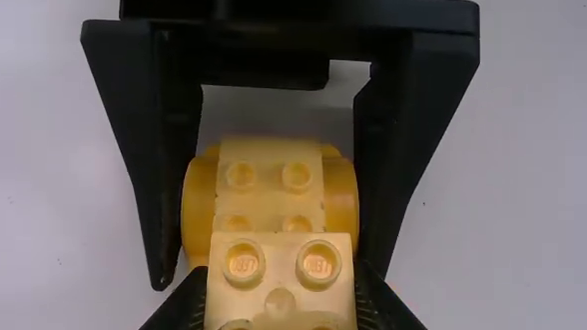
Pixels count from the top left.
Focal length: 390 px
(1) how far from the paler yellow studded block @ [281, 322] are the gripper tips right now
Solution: Around 0.6 inches.
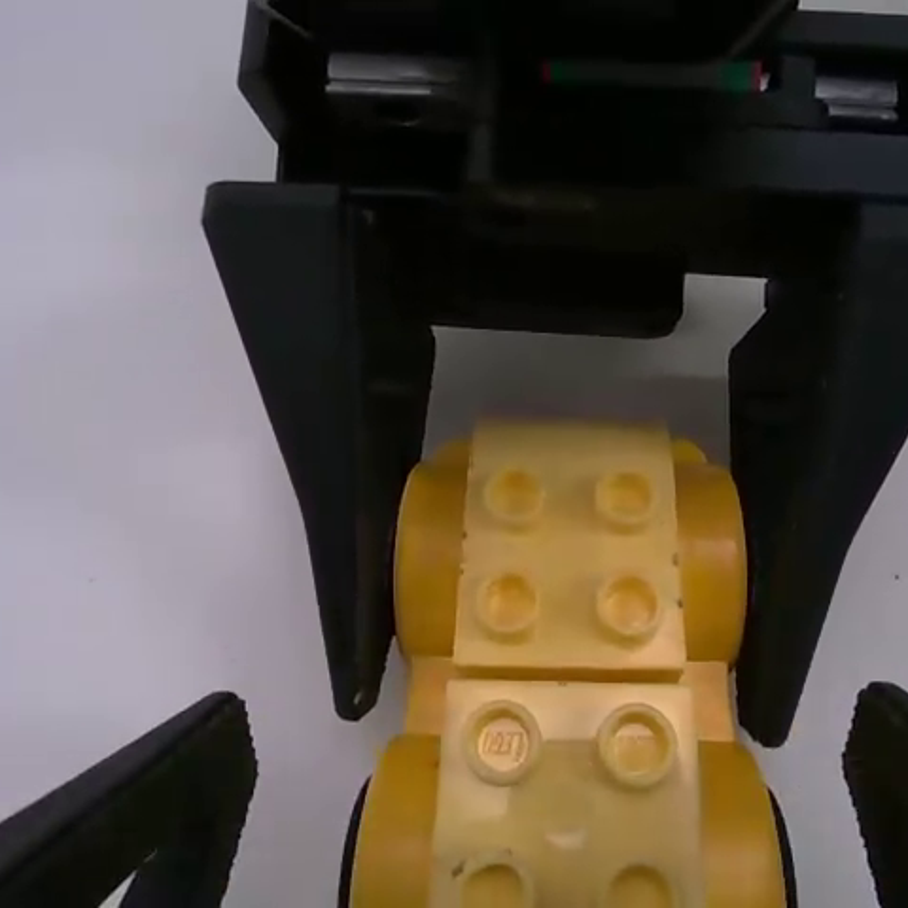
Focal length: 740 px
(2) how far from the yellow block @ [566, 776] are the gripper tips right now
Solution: Around 0.2 inches.
